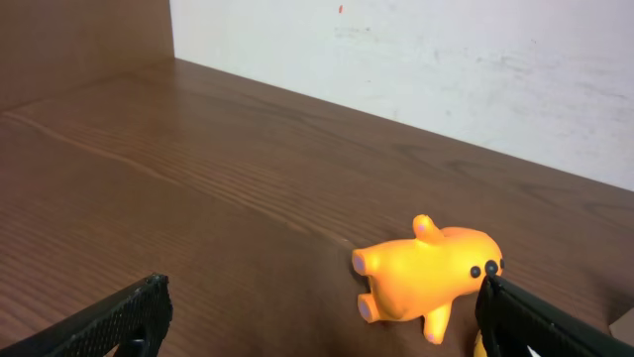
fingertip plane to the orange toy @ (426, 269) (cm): 11.9
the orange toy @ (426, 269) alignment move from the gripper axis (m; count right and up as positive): (0.082, -0.097)
